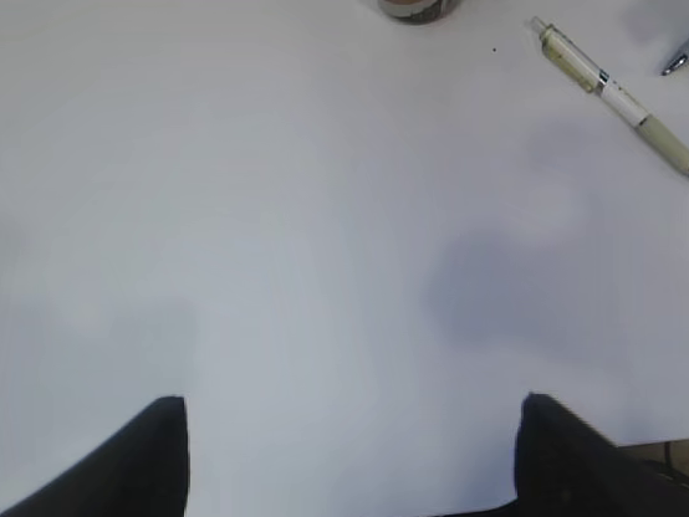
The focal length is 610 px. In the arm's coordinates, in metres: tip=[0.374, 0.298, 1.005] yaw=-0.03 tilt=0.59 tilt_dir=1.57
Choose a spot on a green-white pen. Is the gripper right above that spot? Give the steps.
Green-white pen: pixel (567, 56)
Going straight down, the gripper lands at: (354, 426)
Error right in the picture ≈ 0.131 m
Error up in the picture ≈ 0.226 m
Picture right, in the arm's axes = (cos(yaw), sin(yaw)) = (cos(-0.03), sin(-0.03)) = (1.000, -0.030)
Picture up, in the arm's axes = (-sin(yaw), cos(yaw)) = (0.030, 1.000)
Move = error right × picture right + error up × picture up = 0.131 × (1.000, -0.030) + 0.226 × (0.030, 1.000) = (0.138, 0.222) m
New position = tip + move = (0.374, 0.298) + (0.138, 0.222) = (0.512, 0.520) m
Length of the move = √(0.138² + 0.222²) = 0.261 m
Lined up (within 0.02 m)? 0.261 ≥ 0.02, so no
